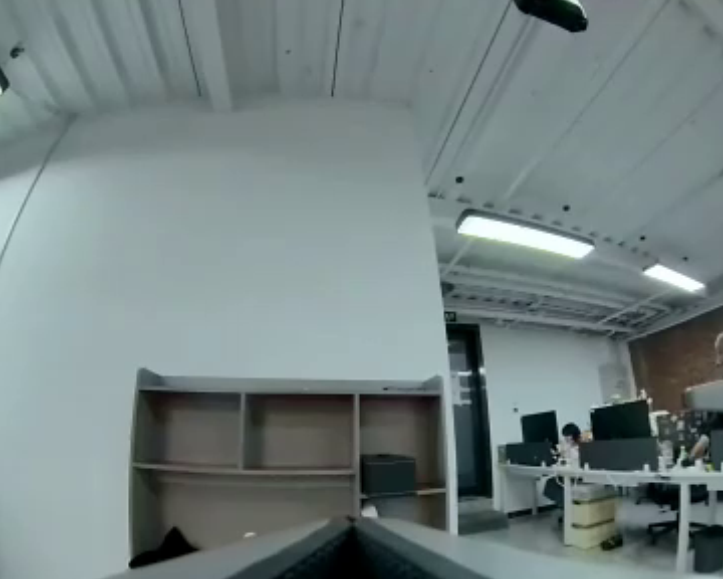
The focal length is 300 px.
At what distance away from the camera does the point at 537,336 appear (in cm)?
440.9

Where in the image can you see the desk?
[685, 479]

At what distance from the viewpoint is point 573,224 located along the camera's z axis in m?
2.716

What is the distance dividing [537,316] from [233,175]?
14.219 feet

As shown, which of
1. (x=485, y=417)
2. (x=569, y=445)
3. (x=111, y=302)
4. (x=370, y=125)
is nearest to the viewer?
(x=111, y=302)

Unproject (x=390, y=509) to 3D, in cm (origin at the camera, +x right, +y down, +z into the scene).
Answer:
(9.9, 66.7, 76.4)

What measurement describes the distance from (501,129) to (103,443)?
264.9 centimetres

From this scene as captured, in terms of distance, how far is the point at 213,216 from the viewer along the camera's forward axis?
116.6 cm

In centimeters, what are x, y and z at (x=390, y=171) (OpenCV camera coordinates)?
(13.8, -56.2, 144.9)

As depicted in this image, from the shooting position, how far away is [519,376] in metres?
4.051

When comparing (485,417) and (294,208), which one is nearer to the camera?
(294,208)

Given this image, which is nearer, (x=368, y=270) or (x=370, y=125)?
(x=368, y=270)

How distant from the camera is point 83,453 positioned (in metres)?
0.668

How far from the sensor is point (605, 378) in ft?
14.138

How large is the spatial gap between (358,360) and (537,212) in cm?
248.5

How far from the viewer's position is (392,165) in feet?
4.829

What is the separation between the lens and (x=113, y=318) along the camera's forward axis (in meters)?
0.902

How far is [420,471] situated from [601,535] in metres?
2.993
